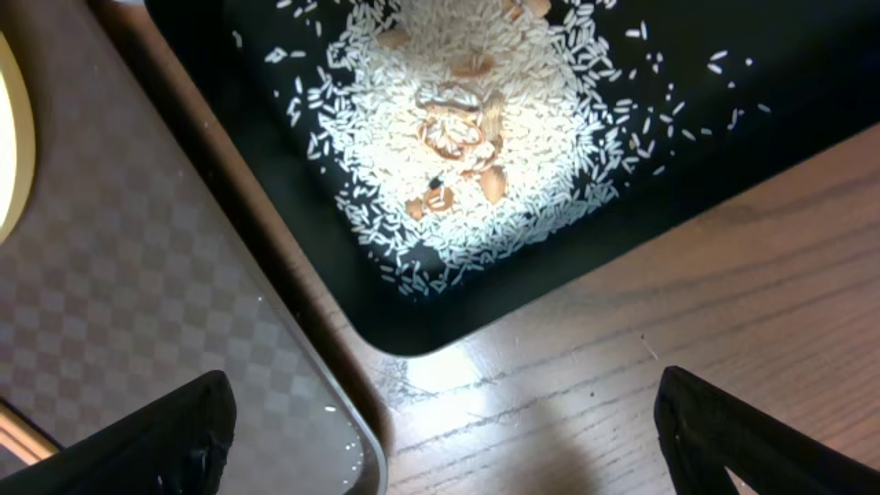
the black tray at pixel (x=811, y=39) up/down from approach axis (gripper frame) = up 7.3 cm
the black tray at pixel (x=811, y=39) sideways correction = right 15.9 cm
the black tray at pixel (x=811, y=39) approach depth from the gripper tips = 13.7 cm
